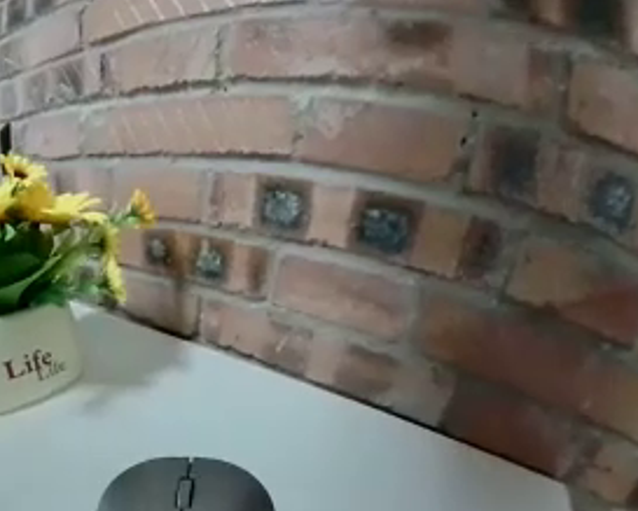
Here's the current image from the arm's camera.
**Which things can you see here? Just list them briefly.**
Yellow flowers, white pot, computer mouse, white table, brick wall

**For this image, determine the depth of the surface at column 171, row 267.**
Roughly 13.3 inches

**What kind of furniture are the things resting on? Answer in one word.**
Table

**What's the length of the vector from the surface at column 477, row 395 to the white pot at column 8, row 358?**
Roughly 14.2 inches

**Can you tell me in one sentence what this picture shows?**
A pot of yellow flowers and a dark computer mouse sit on a white table against a brick wall.

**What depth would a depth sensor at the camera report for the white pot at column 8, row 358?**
Roughly 6.7 inches

